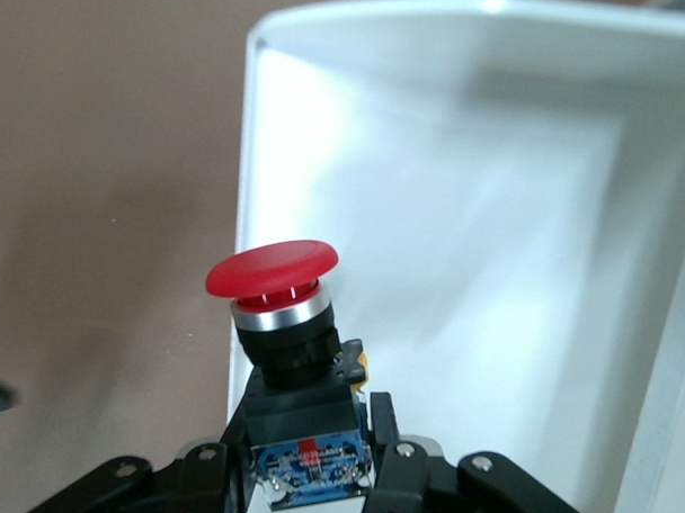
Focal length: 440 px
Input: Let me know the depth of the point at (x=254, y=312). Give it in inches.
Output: 5.0 inches
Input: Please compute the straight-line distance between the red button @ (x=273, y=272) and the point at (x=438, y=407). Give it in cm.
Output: 15.3 centimetres
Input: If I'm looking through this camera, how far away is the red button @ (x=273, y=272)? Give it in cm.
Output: 12.6 centimetres
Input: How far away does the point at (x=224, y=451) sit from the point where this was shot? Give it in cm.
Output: 11.6 centimetres
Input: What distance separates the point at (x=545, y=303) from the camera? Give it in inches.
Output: 8.5 inches
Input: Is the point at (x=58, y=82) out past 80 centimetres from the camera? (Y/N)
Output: N
